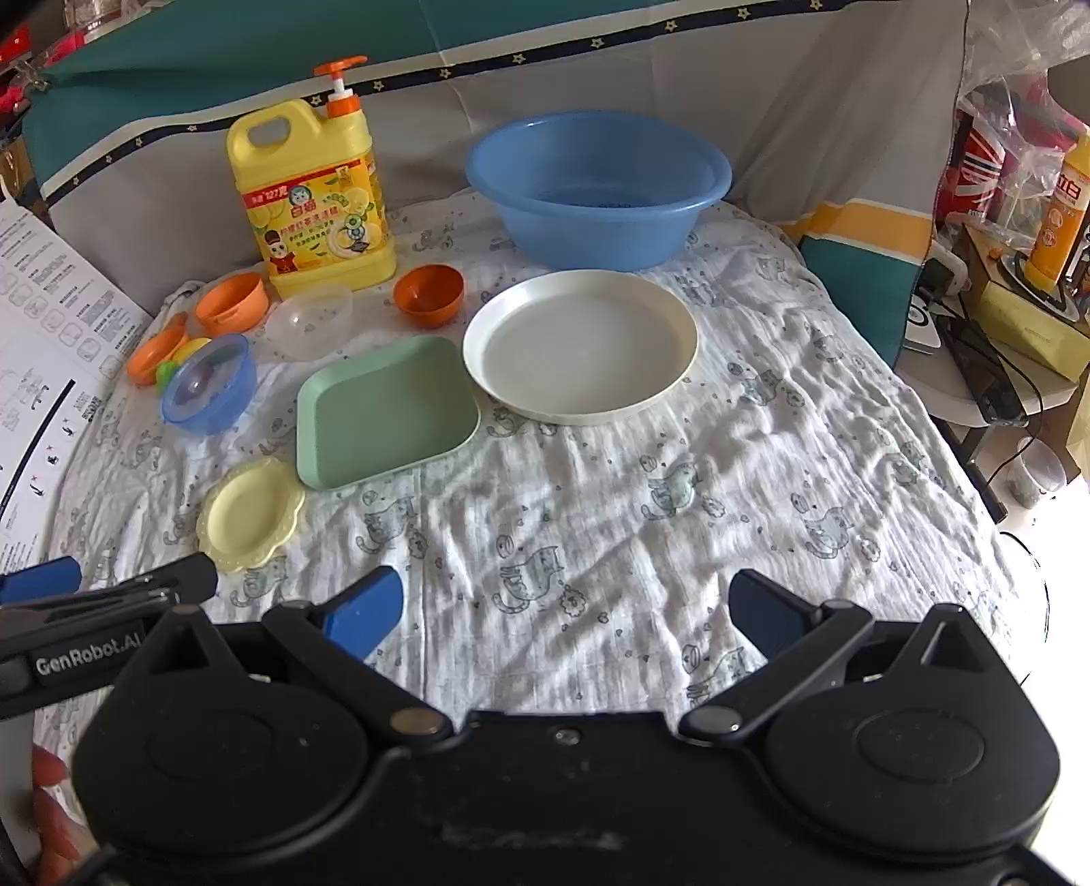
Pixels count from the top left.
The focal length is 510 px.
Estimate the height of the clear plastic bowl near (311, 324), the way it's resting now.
3.2 cm
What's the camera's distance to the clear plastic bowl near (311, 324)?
45.7 cm
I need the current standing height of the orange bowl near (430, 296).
3.1 cm
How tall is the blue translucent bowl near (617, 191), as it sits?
10.3 cm
